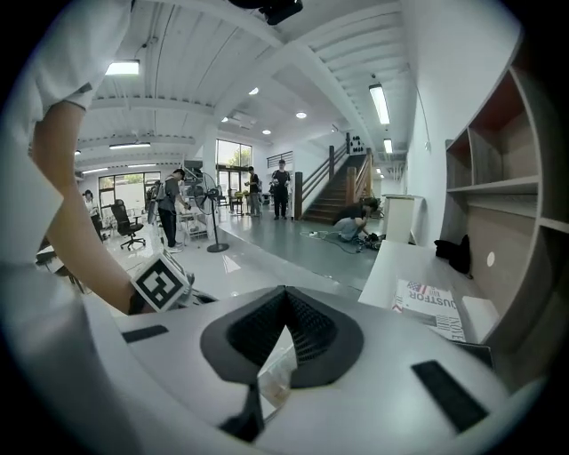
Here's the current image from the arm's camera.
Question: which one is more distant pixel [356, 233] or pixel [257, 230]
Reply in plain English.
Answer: Comparing pixel [356, 233] with pixel [257, 230], the object at greater depth is pixel [257, 230].

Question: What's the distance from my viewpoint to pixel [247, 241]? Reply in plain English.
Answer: Pixel [247, 241] has a depth from the camera of 6.8 ft.

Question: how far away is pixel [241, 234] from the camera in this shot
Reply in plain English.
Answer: The depth of pixel [241, 234] is 8.0 ft.

